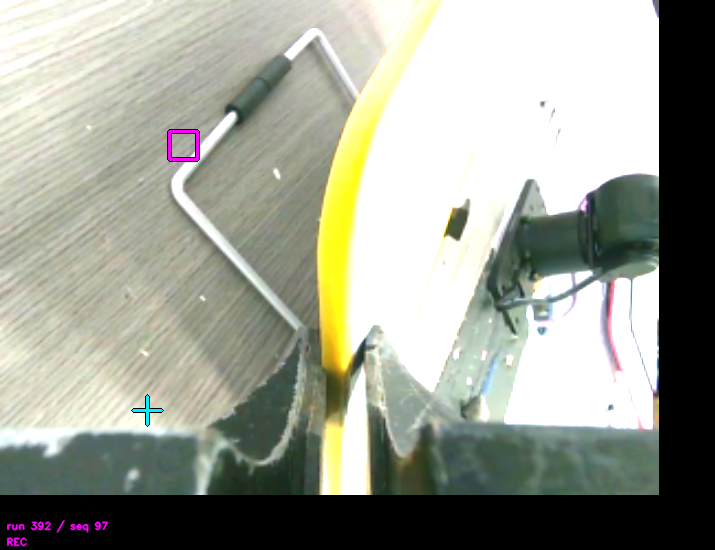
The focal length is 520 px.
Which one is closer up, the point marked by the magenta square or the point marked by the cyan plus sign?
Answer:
The point marked by the cyan plus sign
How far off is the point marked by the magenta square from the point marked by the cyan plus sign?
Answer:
Around 11.0cm
